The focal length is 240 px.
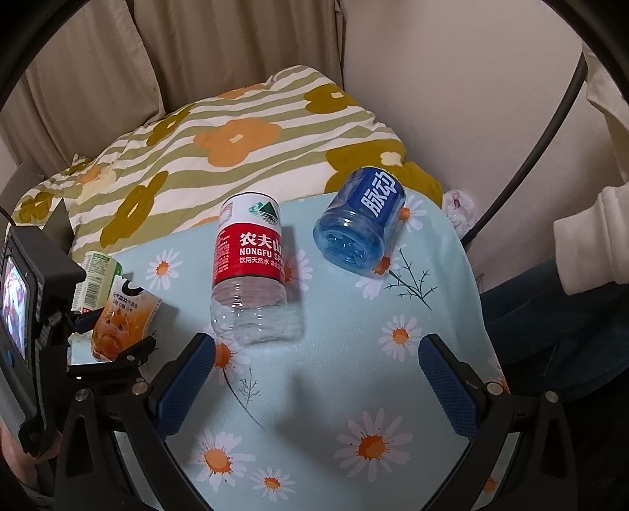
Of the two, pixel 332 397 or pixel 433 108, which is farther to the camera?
pixel 433 108

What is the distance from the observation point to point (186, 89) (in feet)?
3.005

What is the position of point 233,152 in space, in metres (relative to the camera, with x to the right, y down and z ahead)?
(-0.250, -0.351, 0.648)

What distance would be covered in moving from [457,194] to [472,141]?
17.2 cm

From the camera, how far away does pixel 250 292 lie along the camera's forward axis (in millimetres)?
170

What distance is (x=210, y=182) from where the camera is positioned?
57.5 centimetres

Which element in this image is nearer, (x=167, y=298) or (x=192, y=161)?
(x=167, y=298)

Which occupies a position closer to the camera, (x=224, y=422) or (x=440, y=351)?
(x=440, y=351)

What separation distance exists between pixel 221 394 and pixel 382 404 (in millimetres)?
141

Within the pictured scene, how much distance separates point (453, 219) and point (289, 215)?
533mm

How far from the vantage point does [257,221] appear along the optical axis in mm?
199

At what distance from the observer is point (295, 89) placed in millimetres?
836

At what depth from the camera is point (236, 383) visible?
18.8cm

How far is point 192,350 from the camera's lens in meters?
0.092

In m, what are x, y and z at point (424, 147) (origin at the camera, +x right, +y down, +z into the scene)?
(0.371, -0.408, 0.686)

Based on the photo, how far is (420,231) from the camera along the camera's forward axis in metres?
0.248

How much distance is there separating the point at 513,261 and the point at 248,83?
1465mm
